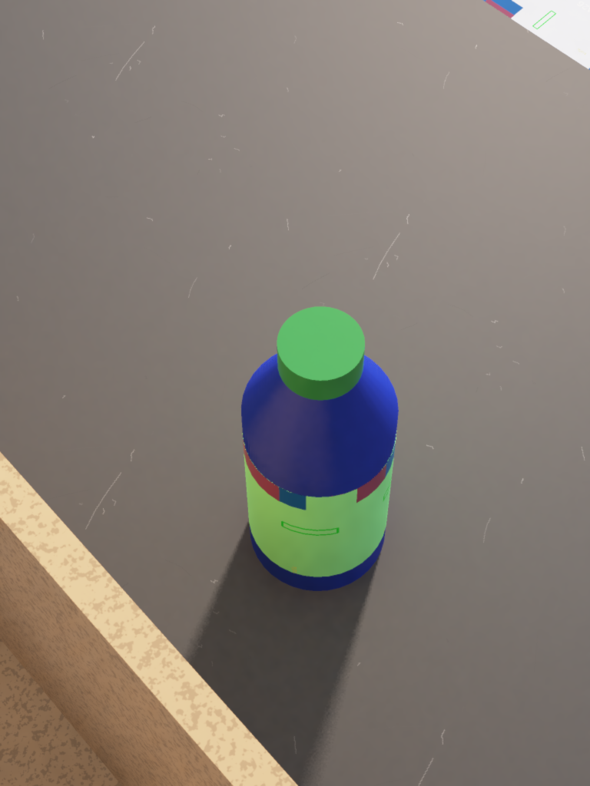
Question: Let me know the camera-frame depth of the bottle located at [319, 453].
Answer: 50.8 centimetres

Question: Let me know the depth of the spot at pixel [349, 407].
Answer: 50.2 centimetres

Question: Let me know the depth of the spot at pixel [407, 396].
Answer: 65.0 centimetres

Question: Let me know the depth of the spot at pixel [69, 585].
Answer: 36.6 centimetres

